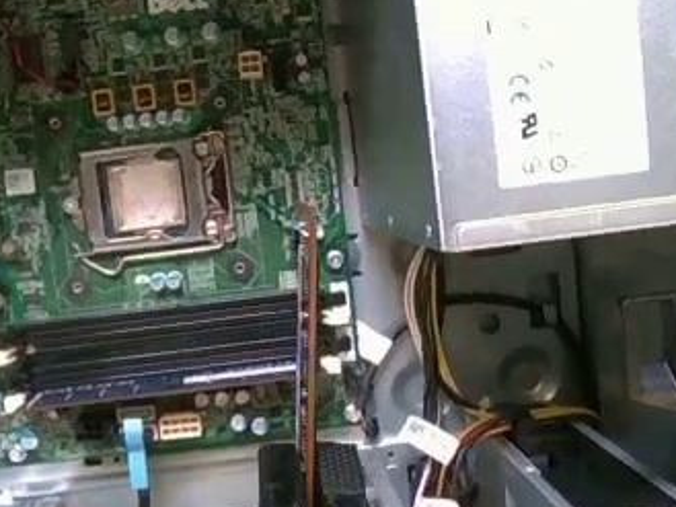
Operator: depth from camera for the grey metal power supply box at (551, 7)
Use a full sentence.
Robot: Relative to the camera, the grey metal power supply box at (551, 7) sits at a depth of 9.1 inches.
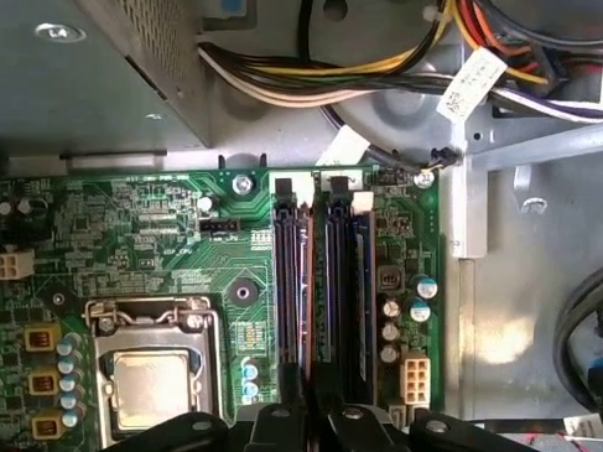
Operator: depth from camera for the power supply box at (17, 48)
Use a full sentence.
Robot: Relative to the camera, the power supply box at (17, 48) sits at a depth of 2.7 inches.
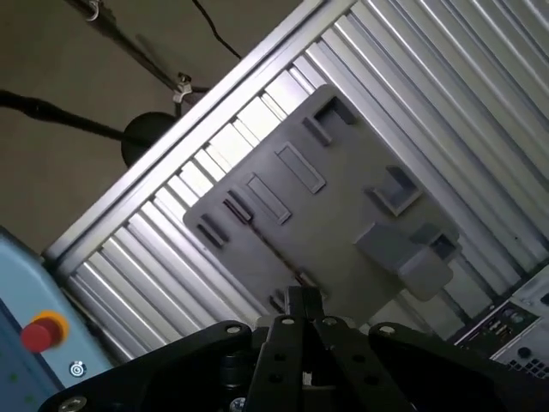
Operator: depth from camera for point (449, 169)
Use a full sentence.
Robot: Relative to the camera, point (449, 169) sits at a depth of 14.0 inches.
